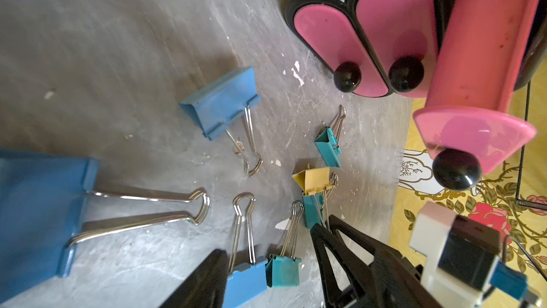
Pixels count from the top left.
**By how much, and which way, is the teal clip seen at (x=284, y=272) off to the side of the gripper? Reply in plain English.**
My estimate is 1.3 cm left.

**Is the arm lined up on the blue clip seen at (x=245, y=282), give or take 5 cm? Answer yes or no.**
no

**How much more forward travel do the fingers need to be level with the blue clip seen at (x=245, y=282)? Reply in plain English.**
4.1 cm or so.

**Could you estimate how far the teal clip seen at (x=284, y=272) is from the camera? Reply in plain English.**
The depth is 21.2 cm.

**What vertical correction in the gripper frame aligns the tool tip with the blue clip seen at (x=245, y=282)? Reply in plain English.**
Move 8.1 cm down.

